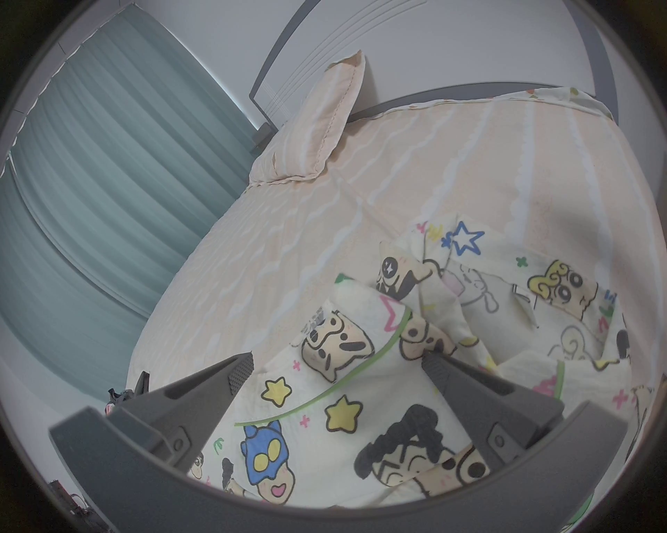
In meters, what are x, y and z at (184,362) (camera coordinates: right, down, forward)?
(-0.258, 0.166, 0.235)

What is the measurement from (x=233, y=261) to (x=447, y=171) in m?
0.381

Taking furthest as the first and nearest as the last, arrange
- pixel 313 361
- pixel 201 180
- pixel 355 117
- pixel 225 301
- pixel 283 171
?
pixel 201 180, pixel 355 117, pixel 283 171, pixel 225 301, pixel 313 361

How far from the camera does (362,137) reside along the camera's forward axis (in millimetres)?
374

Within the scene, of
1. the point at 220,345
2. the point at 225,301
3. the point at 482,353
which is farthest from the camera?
the point at 225,301

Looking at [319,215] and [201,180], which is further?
[201,180]

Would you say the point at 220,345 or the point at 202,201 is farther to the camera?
the point at 202,201

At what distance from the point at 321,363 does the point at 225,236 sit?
567 mm

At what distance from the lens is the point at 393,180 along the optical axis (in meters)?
0.204

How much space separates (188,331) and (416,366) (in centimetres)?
40.1

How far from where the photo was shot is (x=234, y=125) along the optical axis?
107.1 cm

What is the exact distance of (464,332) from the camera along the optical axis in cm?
6.5

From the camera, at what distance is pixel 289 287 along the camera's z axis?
7.41 inches

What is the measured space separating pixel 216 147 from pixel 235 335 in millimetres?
1519

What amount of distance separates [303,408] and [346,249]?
13.7 centimetres

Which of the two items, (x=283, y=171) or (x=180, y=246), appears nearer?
(x=283, y=171)

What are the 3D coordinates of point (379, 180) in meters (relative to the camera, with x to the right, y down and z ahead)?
(0.061, -0.113, 0.220)

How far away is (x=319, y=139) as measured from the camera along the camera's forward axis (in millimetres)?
375

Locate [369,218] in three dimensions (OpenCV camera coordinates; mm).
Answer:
(38, -50, 182)

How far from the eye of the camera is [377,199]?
19.8 cm

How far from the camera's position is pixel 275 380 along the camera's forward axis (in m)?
0.121

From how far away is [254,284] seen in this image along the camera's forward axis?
23.4 cm

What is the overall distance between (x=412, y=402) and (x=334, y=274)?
4.64 inches
